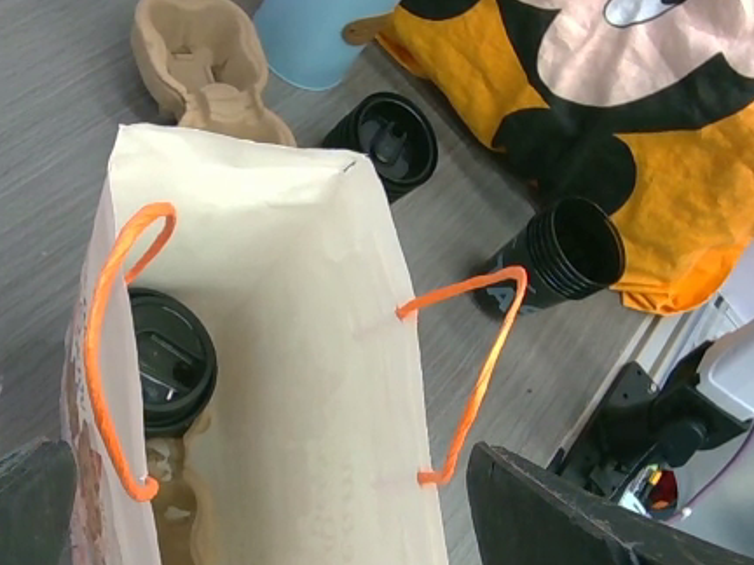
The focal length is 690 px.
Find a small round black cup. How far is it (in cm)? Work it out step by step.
Location: (384, 126)
Endpoints: (354, 110), (425, 182)
Span in the image = √((425 − 354)² + (182 − 110)²) = 101 px
True span ≈ 8.8 cm
Distance = focal length × true span ÷ span in the image = 690 × 8.8 ÷ 101 = 60.1 cm
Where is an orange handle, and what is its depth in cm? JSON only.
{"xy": [400, 313], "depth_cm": 30.0}
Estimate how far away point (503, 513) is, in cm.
12.7
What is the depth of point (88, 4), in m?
0.601
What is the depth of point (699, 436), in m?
0.587
